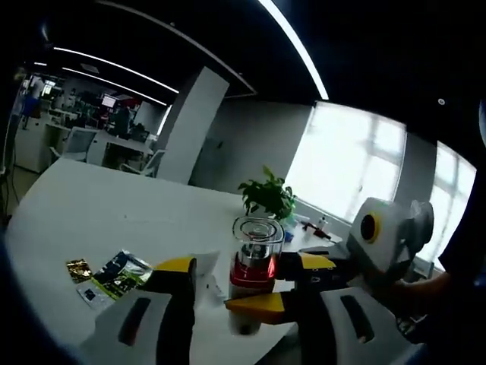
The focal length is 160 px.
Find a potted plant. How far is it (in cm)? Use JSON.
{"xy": [267, 197], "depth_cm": 103.0}
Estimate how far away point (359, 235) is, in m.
0.12
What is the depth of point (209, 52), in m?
2.04
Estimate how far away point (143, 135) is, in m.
2.88
